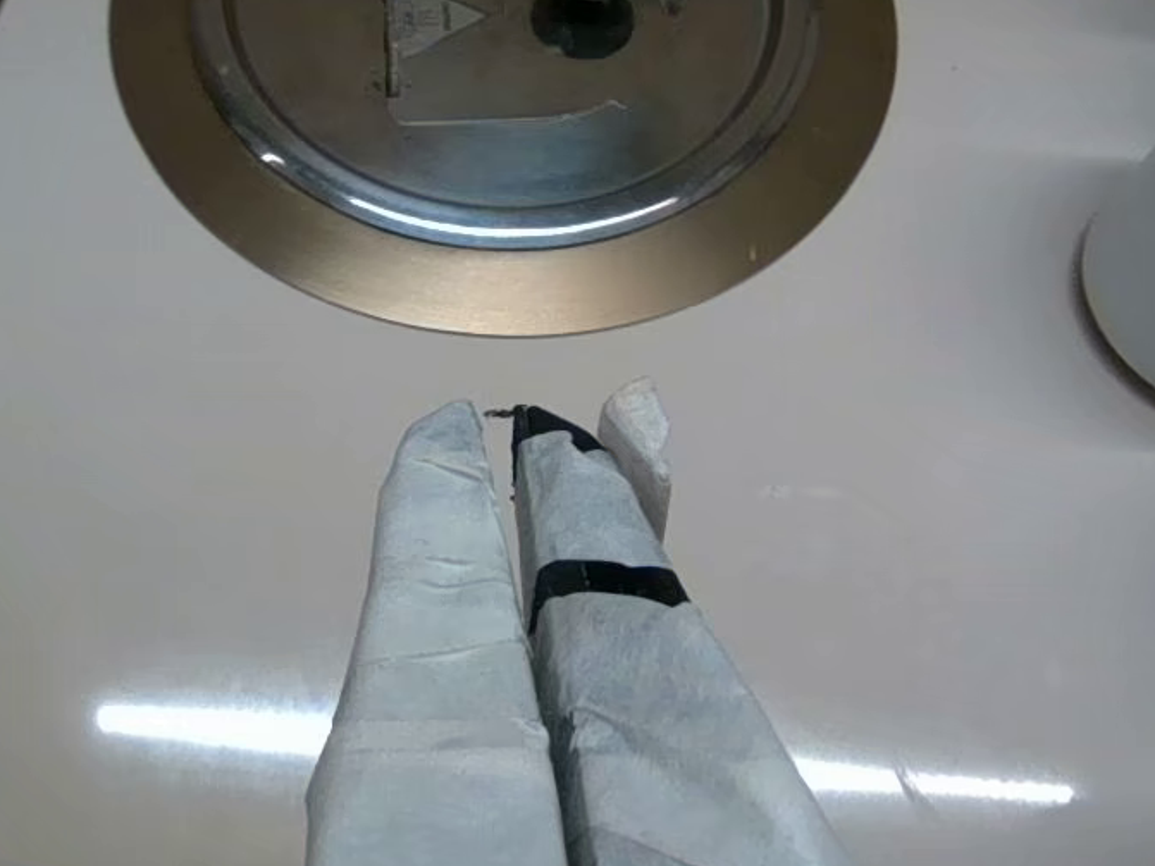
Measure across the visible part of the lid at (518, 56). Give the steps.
Physical span ≈ 22.1 cm
Edge pixels: (198, 56), (809, 56)
Span in the image = 809 − 198 = 611 px
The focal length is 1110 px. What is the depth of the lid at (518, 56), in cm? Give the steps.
Depth = focal length × physical span / span in the image = 1110 × 22.1 / 611 = 40.1 cm
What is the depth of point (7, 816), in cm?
30.5
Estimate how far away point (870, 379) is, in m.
0.36
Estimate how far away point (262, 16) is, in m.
0.41
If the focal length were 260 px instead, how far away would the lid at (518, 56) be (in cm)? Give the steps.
Depth = focal length × physical span / span in the image = 260 × 22.1 / 611 = 9.4 cm
